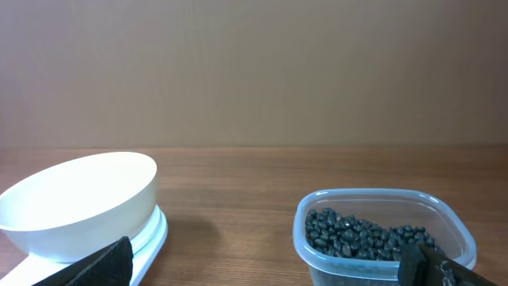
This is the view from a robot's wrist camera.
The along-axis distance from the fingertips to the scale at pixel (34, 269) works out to one hundred fifty-nine millimetres.
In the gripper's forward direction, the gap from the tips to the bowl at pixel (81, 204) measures two hundred thirty-two millimetres.
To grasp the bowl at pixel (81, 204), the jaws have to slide left.
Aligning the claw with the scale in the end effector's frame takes two hundred sixty-six millimetres left and one hundred eighty-one millimetres down.
